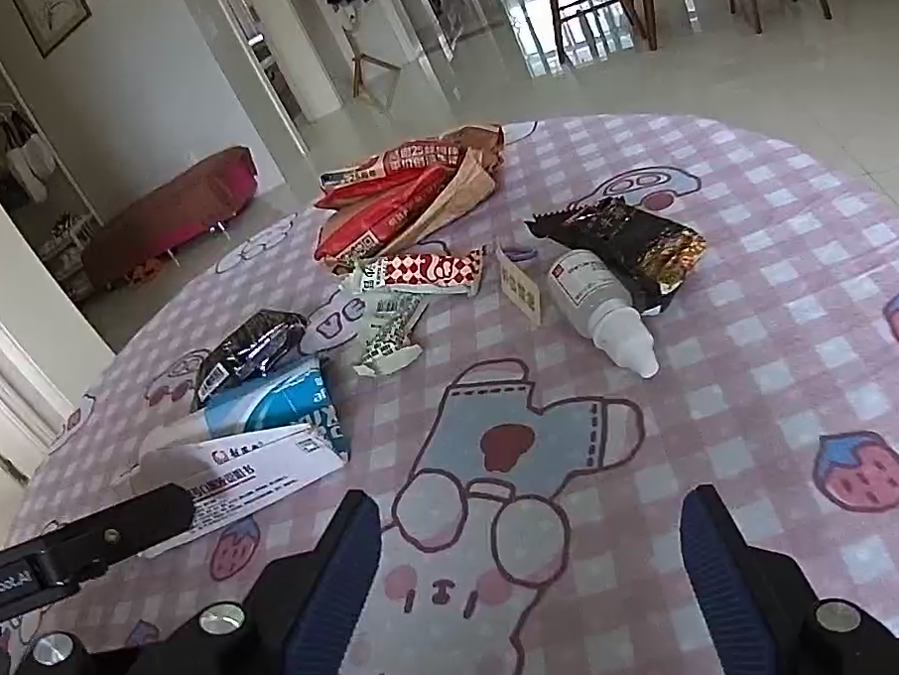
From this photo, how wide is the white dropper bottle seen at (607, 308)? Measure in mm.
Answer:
22 mm
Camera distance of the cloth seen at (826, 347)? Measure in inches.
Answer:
7.4 in
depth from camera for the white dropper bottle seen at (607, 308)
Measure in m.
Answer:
0.215 m
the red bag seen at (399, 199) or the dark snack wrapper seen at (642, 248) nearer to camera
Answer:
The dark snack wrapper
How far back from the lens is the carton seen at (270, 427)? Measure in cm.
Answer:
24.3 cm
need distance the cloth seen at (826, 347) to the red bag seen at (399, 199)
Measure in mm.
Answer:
234 mm
